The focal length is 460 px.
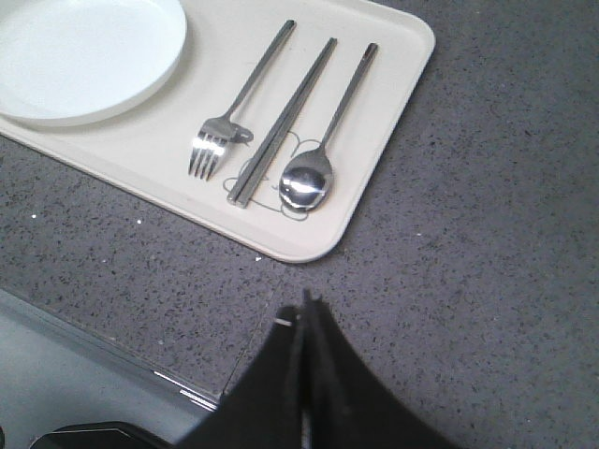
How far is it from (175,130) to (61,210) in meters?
0.101

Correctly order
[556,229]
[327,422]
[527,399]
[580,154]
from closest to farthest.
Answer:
[327,422], [527,399], [556,229], [580,154]

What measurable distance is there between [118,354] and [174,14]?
0.969 ft

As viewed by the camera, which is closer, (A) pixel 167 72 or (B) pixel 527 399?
(B) pixel 527 399

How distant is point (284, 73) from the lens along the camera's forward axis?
0.395 m

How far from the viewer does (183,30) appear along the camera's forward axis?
40.2 centimetres

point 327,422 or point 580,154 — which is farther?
point 580,154

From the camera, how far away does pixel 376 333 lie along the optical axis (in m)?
0.287

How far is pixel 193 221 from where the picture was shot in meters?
0.324

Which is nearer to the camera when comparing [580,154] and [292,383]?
[292,383]

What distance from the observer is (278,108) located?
376 mm

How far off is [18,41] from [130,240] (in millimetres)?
231

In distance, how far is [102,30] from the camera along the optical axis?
0.414m

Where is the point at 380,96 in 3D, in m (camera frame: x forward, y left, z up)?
(0.383, -0.070, 0.097)

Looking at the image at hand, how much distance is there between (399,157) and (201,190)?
0.497ft

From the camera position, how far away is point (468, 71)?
0.402 m

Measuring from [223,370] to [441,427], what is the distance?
128 millimetres

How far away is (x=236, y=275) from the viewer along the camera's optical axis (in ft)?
0.998

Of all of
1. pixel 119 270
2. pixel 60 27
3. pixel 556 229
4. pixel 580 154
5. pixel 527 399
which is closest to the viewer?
pixel 527 399

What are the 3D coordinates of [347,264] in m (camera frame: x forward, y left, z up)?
(0.310, -0.034, -0.034)

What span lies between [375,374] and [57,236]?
8.98 inches

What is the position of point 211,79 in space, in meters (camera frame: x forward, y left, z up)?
(0.389, 0.072, 0.113)

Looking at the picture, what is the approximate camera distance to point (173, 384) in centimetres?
27.3
